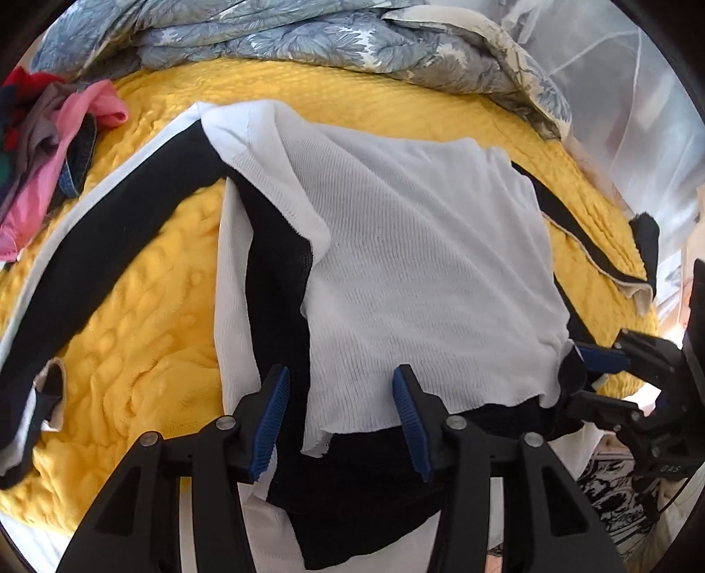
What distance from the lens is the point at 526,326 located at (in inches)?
6.08

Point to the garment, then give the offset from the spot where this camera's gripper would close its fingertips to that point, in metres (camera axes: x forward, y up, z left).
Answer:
(422, 273), offset (0.023, 0.052, -0.047)

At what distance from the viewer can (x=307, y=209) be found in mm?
148

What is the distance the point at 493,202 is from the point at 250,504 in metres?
0.279

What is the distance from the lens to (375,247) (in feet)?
0.509

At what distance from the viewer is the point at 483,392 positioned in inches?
4.85

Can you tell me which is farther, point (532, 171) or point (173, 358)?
point (532, 171)

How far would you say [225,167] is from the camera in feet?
0.529

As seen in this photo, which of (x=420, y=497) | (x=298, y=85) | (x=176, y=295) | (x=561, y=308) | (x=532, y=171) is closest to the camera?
(x=420, y=497)

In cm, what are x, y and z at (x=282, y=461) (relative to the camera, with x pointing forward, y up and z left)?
(10.3, -7.0, 2.7)

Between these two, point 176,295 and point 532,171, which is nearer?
point 176,295

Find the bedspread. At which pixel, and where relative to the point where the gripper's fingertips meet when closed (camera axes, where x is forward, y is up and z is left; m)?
(146, 334), offset (-0.015, 0.018, 0.105)

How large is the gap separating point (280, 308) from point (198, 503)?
99 mm

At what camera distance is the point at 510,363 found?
0.136 m

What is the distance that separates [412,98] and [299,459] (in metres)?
0.482

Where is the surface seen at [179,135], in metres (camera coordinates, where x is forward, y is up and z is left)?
(0.165, 0.143, 0.139)

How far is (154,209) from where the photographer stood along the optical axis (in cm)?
14.0

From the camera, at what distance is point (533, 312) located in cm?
16.2

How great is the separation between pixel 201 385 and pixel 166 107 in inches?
12.89
